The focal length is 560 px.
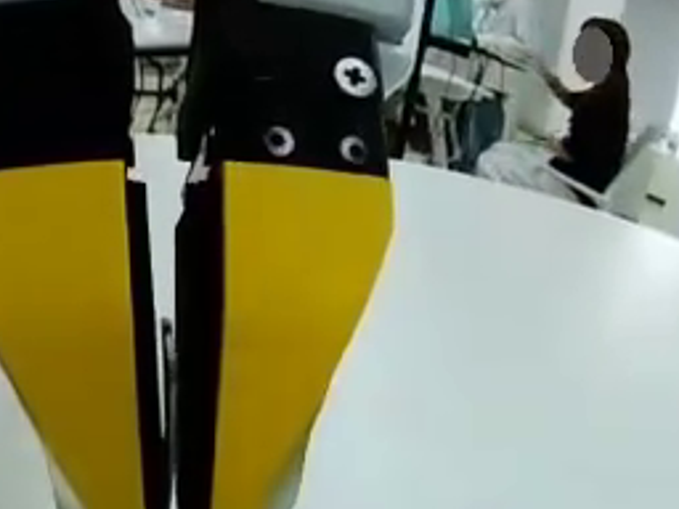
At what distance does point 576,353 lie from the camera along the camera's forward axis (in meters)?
0.39

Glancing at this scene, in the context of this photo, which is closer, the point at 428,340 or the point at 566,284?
the point at 428,340

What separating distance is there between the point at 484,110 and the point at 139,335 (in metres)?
2.45

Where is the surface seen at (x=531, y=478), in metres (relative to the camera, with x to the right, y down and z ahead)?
(0.104, 0.105, 0.260)

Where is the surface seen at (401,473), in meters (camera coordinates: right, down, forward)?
(0.032, 0.097, 0.241)

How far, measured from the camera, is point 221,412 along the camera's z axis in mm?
57

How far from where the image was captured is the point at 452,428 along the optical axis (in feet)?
0.92

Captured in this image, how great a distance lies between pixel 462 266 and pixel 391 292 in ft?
0.34

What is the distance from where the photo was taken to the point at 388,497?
227 millimetres

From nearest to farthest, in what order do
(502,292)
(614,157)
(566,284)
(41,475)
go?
1. (41,475)
2. (502,292)
3. (566,284)
4. (614,157)

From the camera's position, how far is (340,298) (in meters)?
0.06

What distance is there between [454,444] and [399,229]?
0.27 metres

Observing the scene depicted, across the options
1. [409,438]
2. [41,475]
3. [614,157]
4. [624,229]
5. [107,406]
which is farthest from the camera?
[614,157]

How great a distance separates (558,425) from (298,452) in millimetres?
289

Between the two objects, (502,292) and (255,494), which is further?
(502,292)

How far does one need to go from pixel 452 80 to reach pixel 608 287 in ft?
5.84

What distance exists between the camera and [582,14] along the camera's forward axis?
3883mm

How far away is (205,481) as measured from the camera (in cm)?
5.8

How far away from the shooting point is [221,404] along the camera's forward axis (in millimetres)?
57

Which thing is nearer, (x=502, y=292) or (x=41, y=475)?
(x=41, y=475)

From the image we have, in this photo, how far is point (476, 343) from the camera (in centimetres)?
36.3

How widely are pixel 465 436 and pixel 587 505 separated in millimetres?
78

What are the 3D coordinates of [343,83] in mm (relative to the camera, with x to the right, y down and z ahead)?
(1, -21, 66)
